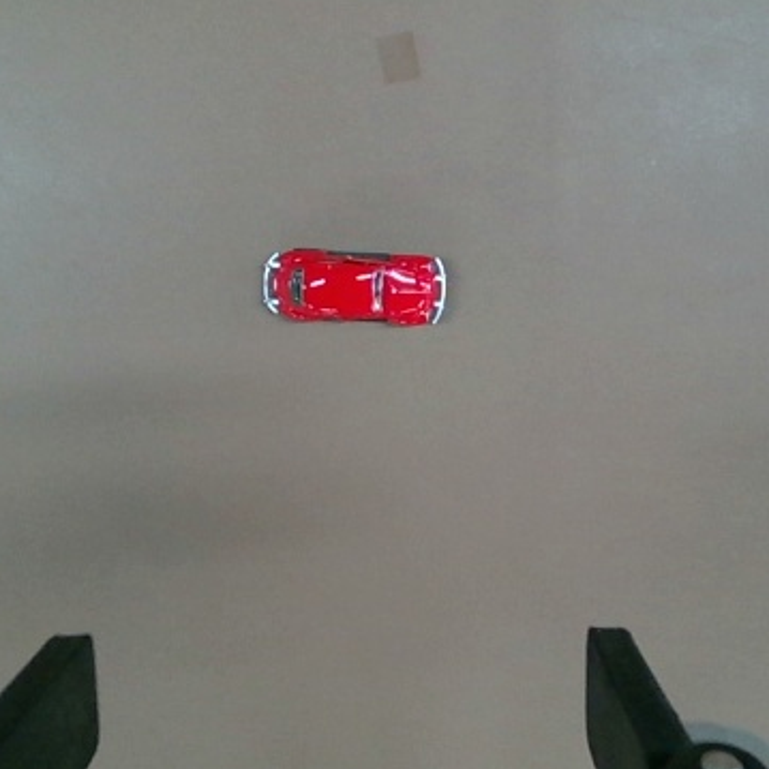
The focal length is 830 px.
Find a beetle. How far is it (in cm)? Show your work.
Pixel: (354, 288)
Edge pixels: (262, 282), (444, 291)
Apparent size = sqrt((444 - 262)^2 + (291 - 282)^2) = 182 px
True size: about 11.5 cm
Depth = focal length * true size / apparent size = 830 * 11.5 / 182 = 52.4 cm
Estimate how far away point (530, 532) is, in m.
0.56
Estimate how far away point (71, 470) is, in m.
0.55
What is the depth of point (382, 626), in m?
0.57
